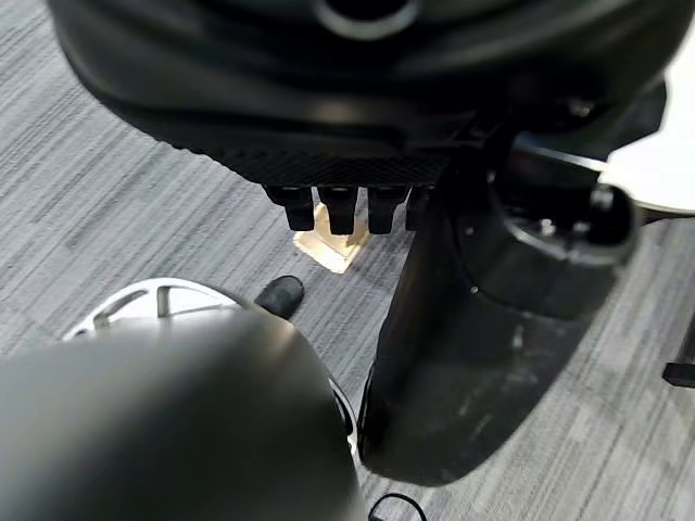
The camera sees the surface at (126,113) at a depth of 0.05 meters.
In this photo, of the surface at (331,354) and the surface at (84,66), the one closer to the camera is the surface at (84,66).
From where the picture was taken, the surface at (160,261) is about 0.58 meters away.
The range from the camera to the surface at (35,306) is 0.54 meters.
